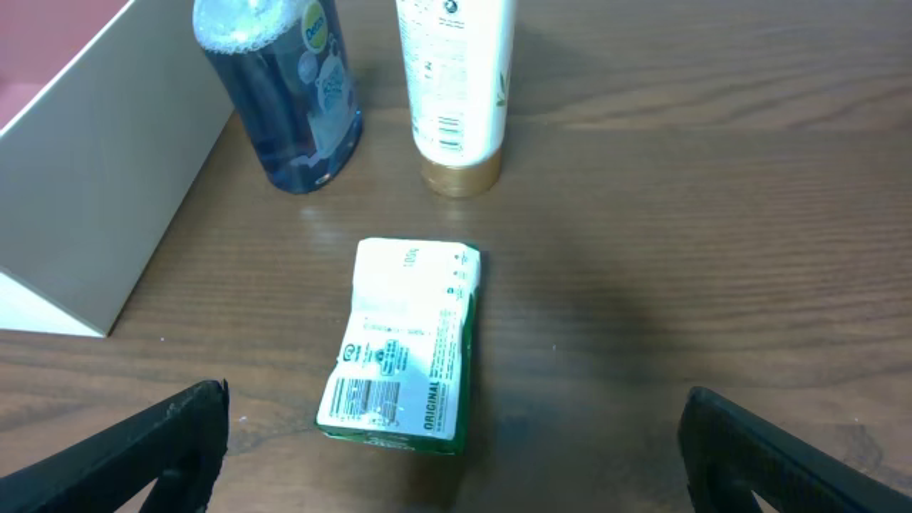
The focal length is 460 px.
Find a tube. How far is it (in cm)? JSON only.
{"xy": [453, 30], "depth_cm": 18.2}
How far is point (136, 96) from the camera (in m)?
0.223
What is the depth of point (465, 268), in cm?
20.3
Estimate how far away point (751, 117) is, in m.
0.294
